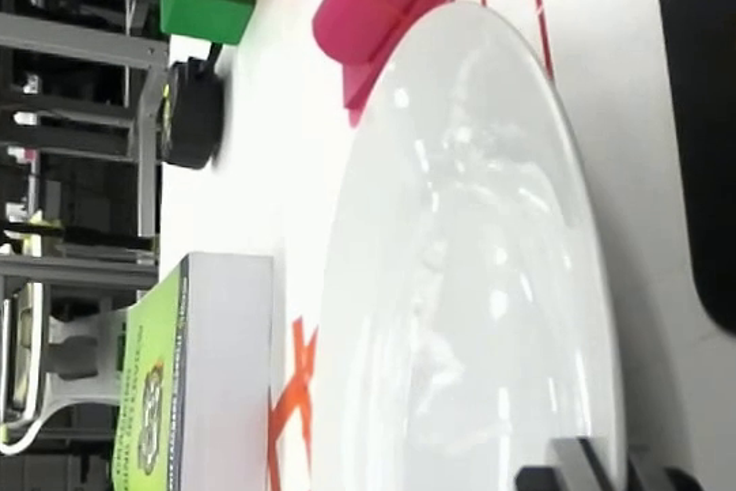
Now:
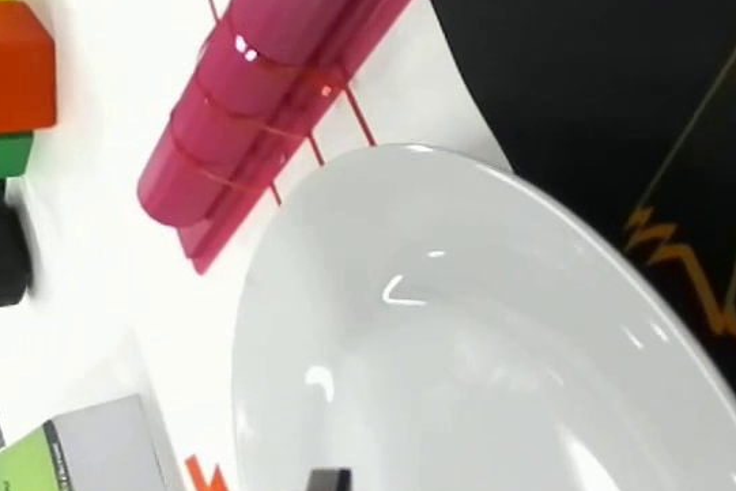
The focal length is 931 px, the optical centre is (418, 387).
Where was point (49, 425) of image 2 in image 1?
[185, 260]
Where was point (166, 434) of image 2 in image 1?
[284, 300]
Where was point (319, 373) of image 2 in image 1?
[420, 203]
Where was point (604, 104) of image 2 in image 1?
out of view
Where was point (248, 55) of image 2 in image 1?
out of view
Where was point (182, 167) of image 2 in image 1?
out of view
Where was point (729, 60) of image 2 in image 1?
out of view
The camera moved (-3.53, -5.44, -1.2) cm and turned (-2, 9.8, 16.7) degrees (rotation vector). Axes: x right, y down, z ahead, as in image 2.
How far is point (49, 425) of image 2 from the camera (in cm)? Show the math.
Match in image 1: (185, 260)
Lens distortion: small
Corrected for the turn = (185, 260) rotated by (2, -9.8, -16.7) degrees = (-27, 320)
Parallax in y = 320 − 425 = -105 px
Pixels from centre = 320 − 387 = -67 px
Depth = (focal length × move down − pixels from centre × move ahead) / parallax = (931 × (-5.44) − (-67) × (-1.2)) / (-105) = (-5064.64 − 80.4) / (-105) = -5145.04 / (-105) = 49.0 cm
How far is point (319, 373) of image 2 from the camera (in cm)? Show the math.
Match in image 1: (420, 203)
Lens distortion: small
Corrected for the turn = (420, 203) rotated by (2, -9.8, -16.7) degrees = (201, 196)
Parallax in y = 196 − 373 = -177 px
Pixels from centre = 196 − 387 = -191 px
Depth = (focal length × move down − pixels from centre × move ahead) / parallax = (931 × (-5.44) − (-191) × (-1.2)) / (-177) = (-5064.64 − 229.2) / (-177) = -5293.84 / (-177) = 29.9 cm
